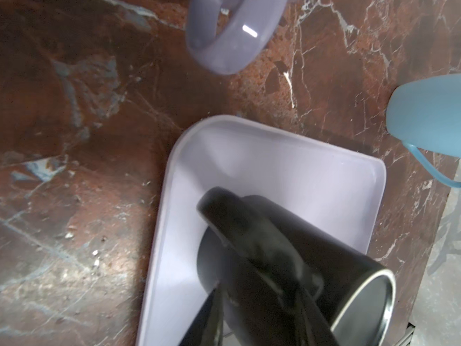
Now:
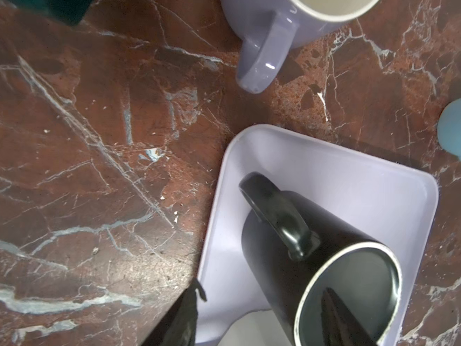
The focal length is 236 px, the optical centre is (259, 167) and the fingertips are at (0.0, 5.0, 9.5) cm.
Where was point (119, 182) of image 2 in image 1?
out of view
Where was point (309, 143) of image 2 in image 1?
[278, 136]
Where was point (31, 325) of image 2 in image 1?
out of view
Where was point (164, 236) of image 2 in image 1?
[79, 291]
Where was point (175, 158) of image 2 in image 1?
[86, 172]
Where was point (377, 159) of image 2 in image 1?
[340, 149]
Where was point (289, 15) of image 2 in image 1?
out of view
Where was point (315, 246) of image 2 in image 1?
[320, 289]
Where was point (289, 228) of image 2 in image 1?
[284, 271]
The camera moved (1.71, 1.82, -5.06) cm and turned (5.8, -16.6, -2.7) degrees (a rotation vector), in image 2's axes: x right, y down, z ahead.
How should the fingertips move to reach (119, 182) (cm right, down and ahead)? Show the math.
Match in image 1: out of view, so can't triangulate
Depth ~ 17.3 cm
Right of the camera = (x - centre x) * depth / focal length = (119 - 259) * 17.3 / 236 = -10.3 cm
Down from the camera = (y - centre y) * depth / focal length = (182 - 167) * 17.3 / 236 = 1.1 cm
From the fingertips = (right, down, depth) - fingertips = (-10.3, 1.1, 17.3) - (0.0, 5.0, 9.5) = (-10.3, -3.9, 7.8) cm
If I closed now, would that point be between the fingertips? no
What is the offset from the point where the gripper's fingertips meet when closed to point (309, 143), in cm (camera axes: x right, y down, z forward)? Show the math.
Match in image 1: (278, 136)
Lens distortion: small
With the camera's turn undone = (278, 136) rotated by (-5.8, 16.6, 2.7) degrees = (351, 162)
Disparity in x = 351 - 309 = 42 px
Pixels from centre = 351 - 259 = 92 px
Depth = (focal length * move right - pixels from centre * move ahead) / disparity = (236 * 1.71 - 92 * (-5.06)) / 42 = (403.56 - (-465.52)) / 42 = 869.08 / 42 = 20.7 cm
Right of the camera = (x - centre x) * depth / focal length = (309 - 259) * 20.7 / 236 = 4.4 cm
Down from the camera = (y - centre y) * depth / focal length = (143 - 167) * 20.7 / 236 = -2.1 cm
From the fingertips = (right, down, depth) - fingertips = (4.4, -2.1, 20.7) - (0.0, 5.0, 9.5) = (4.4, -7.1, 11.2) cm
If I closed now, would that point be between the fingertips? no
